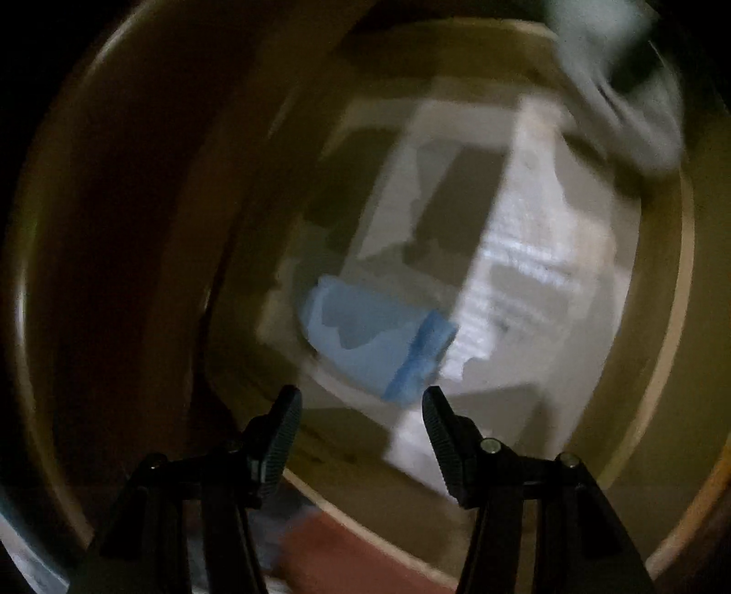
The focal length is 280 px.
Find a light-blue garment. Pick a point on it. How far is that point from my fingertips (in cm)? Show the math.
Where the fingertips would meet: pixel (361, 387), depth: about 13.1 cm
Light-blue garment: pixel (389, 345), depth: about 16.8 cm
Forward = object depth - fingertip depth = 16.8 - 13.1 = 3.7 cm
Right of the fingertips: about 1.7 cm
Down from the fingertips: about -1.6 cm
Total distance = sqrt(forward^2 + right^2 + down^2) = sqrt(3.7^2 + 1.7^2 + (-1.6)^2) = 4.4 cm
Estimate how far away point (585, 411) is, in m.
0.12
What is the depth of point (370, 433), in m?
0.20
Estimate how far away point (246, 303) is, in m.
0.25
